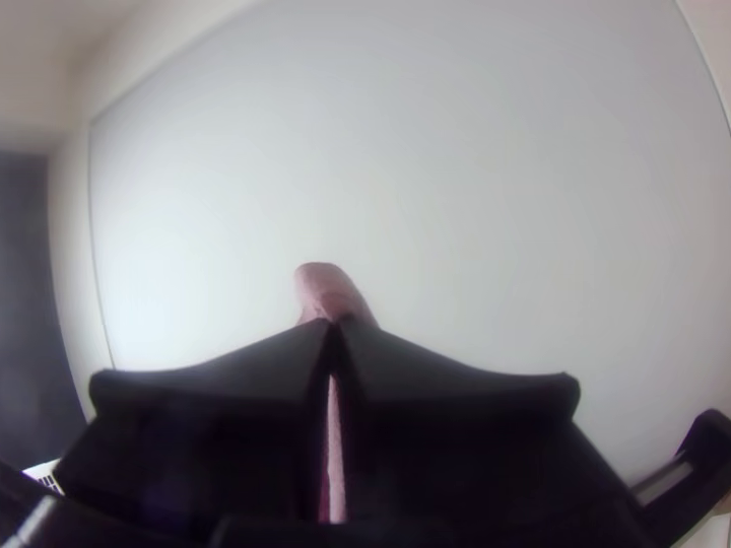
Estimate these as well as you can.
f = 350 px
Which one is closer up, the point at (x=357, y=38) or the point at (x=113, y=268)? the point at (x=357, y=38)
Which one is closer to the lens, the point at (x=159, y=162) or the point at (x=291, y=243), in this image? the point at (x=291, y=243)
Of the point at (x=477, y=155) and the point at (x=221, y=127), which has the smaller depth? the point at (x=477, y=155)
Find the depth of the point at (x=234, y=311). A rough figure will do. 76 cm
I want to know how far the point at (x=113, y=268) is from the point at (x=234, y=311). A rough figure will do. 59 cm
